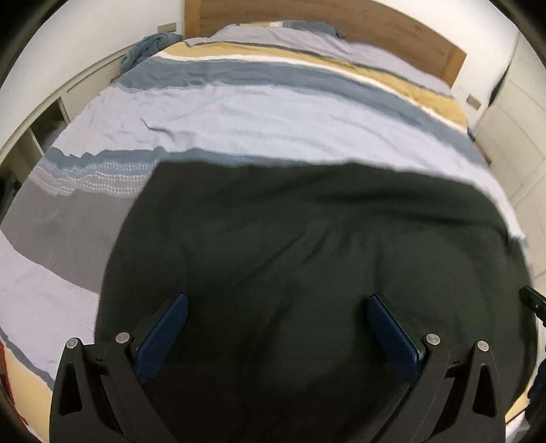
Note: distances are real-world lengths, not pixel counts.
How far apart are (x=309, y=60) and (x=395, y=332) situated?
99.7cm

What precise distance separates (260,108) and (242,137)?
0.399 ft

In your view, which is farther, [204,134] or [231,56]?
[231,56]

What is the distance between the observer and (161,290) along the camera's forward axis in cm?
10.7

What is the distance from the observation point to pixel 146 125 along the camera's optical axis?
13.70 inches

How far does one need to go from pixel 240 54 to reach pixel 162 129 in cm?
63.5

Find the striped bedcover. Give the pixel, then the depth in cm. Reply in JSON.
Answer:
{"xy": [259, 119], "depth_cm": 37.9}

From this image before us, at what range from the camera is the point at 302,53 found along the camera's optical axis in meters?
0.72

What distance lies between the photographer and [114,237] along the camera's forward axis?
0.719 ft

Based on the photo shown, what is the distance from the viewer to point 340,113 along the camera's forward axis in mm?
439

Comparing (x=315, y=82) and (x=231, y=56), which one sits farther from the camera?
(x=231, y=56)

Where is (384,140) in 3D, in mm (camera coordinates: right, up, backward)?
(251, 213, -413)

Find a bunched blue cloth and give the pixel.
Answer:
(147,47)

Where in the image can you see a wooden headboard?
[392,30]

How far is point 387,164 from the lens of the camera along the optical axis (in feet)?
1.21

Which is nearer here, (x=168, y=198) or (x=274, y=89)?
(x=168, y=198)

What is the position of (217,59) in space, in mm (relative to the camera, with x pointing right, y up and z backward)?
(-236, 685, -605)

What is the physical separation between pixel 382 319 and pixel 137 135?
482 mm

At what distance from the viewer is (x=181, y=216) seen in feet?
0.44

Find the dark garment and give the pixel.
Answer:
(307, 245)

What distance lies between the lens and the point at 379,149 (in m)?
0.39
